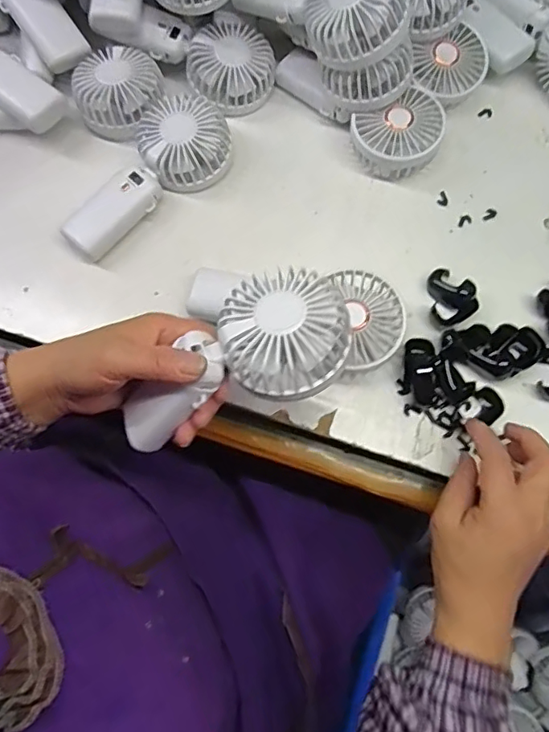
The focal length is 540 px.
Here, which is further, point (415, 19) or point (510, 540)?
point (415, 19)

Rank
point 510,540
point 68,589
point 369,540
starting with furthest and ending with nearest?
point 369,540
point 510,540
point 68,589

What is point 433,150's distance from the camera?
0.469 meters

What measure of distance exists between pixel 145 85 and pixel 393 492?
17.68 inches

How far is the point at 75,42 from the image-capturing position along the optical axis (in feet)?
1.766

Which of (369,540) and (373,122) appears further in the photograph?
(369,540)

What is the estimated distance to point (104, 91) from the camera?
0.491m

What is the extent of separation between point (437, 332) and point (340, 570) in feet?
0.865

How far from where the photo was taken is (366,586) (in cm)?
55.2

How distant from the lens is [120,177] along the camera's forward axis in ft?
1.569

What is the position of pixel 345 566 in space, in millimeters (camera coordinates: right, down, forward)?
(72, 198, 563)

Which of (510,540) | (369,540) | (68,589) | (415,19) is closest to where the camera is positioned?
(68,589)

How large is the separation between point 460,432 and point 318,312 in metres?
0.190

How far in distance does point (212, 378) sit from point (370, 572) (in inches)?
12.58

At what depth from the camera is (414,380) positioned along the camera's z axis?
45.7 cm

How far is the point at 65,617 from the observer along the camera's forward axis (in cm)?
30.4

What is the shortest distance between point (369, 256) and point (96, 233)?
249 millimetres

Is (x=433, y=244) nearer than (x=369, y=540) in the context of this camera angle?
Yes

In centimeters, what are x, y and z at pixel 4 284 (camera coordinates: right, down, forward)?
(-24.6, -7.7, 49.8)

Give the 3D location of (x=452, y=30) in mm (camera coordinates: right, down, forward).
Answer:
(173, -327, 478)

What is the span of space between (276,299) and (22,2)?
41.8cm

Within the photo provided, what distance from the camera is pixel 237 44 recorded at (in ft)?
1.634

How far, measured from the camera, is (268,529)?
58.4 centimetres
